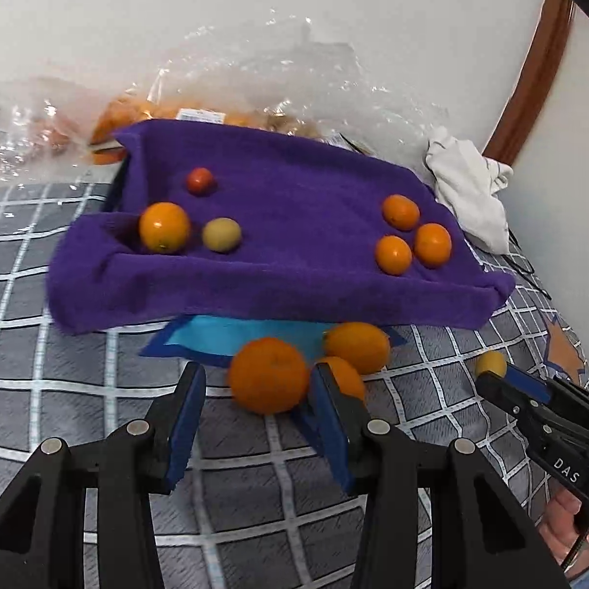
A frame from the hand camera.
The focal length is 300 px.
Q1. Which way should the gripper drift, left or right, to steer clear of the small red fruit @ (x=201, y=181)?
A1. Right.

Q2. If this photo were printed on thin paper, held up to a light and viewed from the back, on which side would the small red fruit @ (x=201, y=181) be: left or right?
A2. Right.

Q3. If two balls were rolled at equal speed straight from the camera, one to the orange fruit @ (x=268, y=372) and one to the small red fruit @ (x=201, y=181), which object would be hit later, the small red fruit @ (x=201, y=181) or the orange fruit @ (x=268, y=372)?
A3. The small red fruit.

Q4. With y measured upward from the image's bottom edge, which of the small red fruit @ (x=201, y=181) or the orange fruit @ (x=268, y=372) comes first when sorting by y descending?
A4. The small red fruit.

